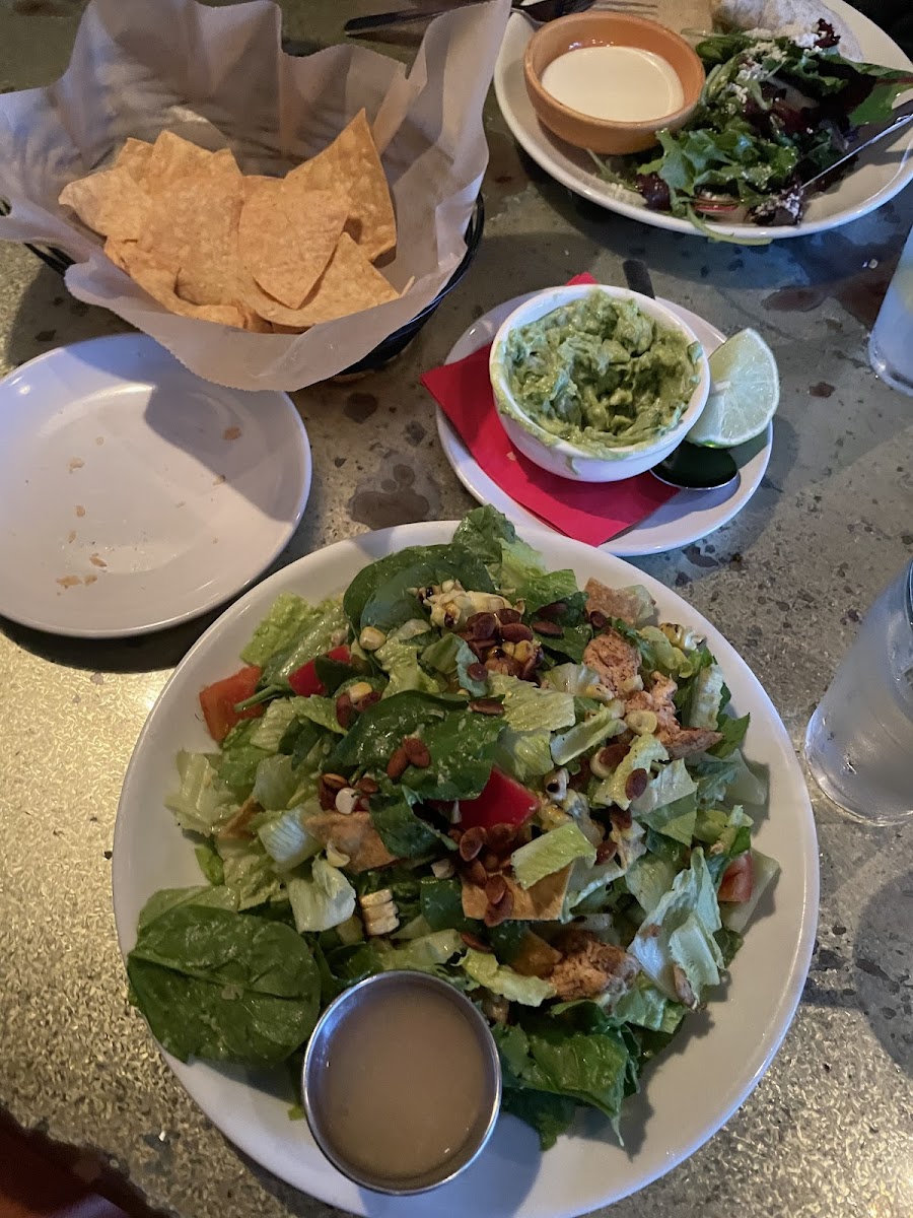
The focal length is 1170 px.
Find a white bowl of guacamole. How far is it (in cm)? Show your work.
Location: (598, 382)
Endpoints: (488, 366), (705, 396)
Apparent size = sqrt((705 - 488)^2 + (396 - 366)^2) = 219 px
Actual size ≈ 10.1 cm
Distance from the camera = focal length * actual size / apparent size = 1170 * 10.1 / 219 = 54.0 cm
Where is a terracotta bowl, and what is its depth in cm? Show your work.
Location: (608, 37)
Endpoints: (523, 72), (702, 85)
Apparent size = sqrt((702 - 523)^2 + (85 - 72)^2) = 179 px
Actual size ≈ 10.1 cm
Distance from the camera = focal length * actual size / apparent size = 1170 * 10.1 / 179 = 66.0 cm
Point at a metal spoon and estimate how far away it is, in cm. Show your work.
Location: (686, 456)
Endpoints: (629, 258), (705, 489)
Apparent size = sqrt((705 - 629)^2 + (489 - 258)^2) = 243 px
Actual size ≈ 11.3 cm
Distance from the camera = focal length * actual size / apparent size = 1170 * 11.3 / 243 = 54.4 cm
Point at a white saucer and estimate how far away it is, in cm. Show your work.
Location: (661, 522)
Endpoints: (439, 409), (744, 504)
Apparent size = sqrt((744 - 439)^2 + (504 - 409)^2) = 319 px
Actual size ≈ 14.8 cm
Distance from the camera = focal length * actual size / apparent size = 1170 * 14.8 / 319 = 54.3 cm
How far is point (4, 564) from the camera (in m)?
0.514
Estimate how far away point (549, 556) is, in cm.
49.0
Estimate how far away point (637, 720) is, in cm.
42.9
